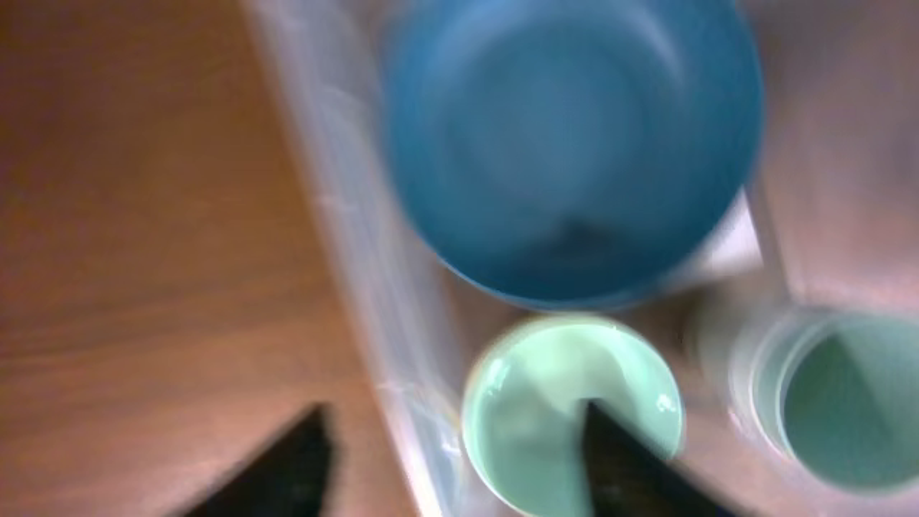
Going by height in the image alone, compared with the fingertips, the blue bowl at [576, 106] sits higher.
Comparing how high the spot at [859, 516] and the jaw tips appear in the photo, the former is lower.
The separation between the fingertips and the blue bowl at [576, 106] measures 25.4 cm.
